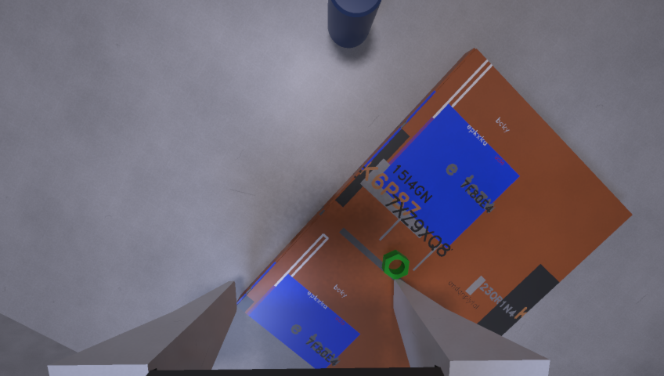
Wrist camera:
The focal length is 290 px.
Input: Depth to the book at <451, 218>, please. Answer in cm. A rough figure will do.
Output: 16 cm.
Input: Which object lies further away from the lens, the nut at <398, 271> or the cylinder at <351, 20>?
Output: The nut.
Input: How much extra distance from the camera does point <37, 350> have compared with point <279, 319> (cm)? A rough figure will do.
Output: 31 cm.
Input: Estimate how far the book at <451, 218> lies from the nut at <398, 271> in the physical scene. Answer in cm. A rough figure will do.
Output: 4 cm.
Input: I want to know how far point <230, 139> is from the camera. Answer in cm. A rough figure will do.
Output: 16 cm.
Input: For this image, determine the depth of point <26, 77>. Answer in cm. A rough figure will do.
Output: 16 cm.
